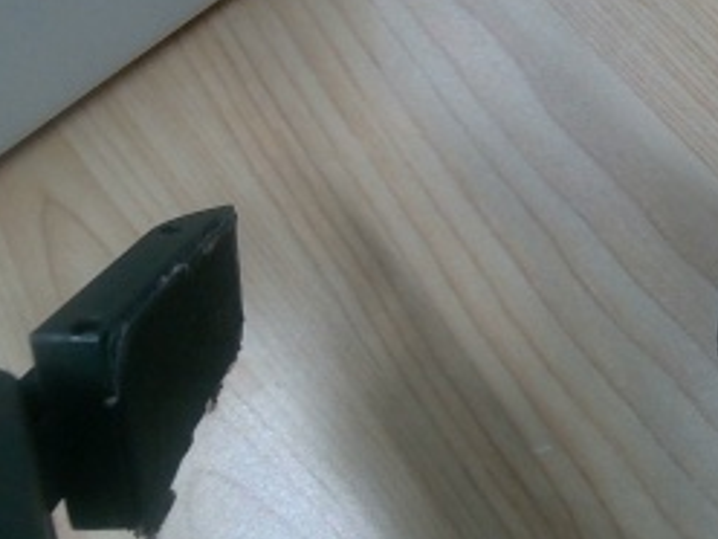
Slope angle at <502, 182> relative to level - 0°
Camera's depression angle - 75°
